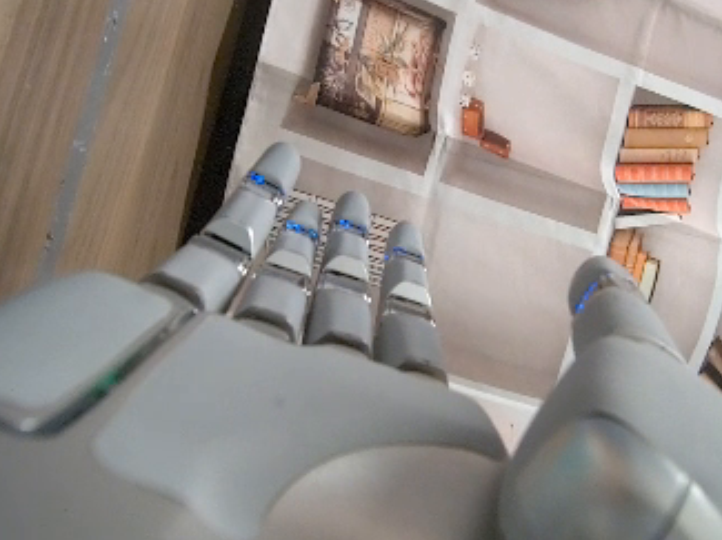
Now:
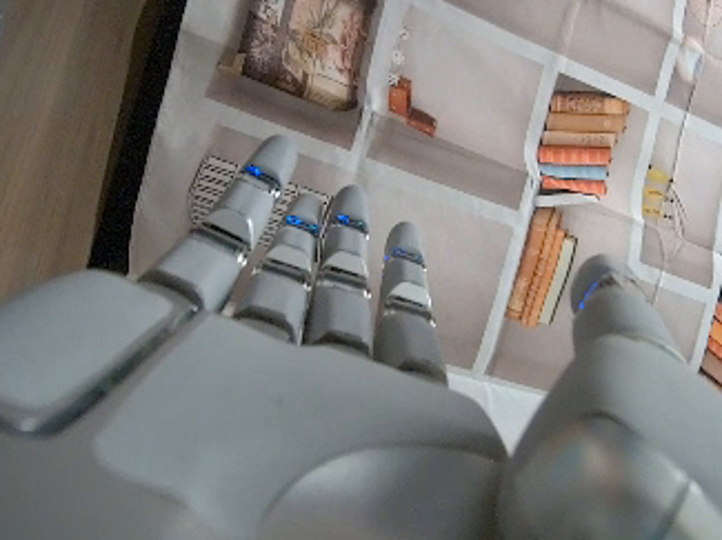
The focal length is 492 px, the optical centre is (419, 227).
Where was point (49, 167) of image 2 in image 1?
[141, 205]
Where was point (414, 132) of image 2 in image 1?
[487, 154]
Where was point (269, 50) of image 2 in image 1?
[343, 77]
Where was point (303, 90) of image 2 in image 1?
[376, 116]
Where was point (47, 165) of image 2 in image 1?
[139, 203]
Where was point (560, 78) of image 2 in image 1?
[638, 92]
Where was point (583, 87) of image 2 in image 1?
[662, 101]
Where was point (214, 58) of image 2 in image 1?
[289, 88]
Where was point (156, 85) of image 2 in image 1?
[232, 116]
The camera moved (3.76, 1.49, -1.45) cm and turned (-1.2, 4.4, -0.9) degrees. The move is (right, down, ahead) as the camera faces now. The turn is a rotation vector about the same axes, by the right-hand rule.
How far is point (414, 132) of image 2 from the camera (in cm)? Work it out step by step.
Same point in image 1: (487, 154)
Lens distortion: small
Corrected for the turn = (487, 154) rotated by (1.2, -4.4, 0.9) degrees = (450, 145)
Disparity in x = 450 - 414 = 36 px
Pixels from centre = 450 - 419 = 31 px
Depth = (focal length × move right - pixels from centre × move ahead) / disparity = (492 × 3.76 - 31 × (-1.45)) / 36 = (1849.92 - (-44.95)) / 36 = 1894.87 / 36 = 52.6 cm
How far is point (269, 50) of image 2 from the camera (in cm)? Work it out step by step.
Same point in image 1: (343, 77)
Lens distortion: small, but non-square pixels can throw off triangulation
Depth ≈ 47.7 cm
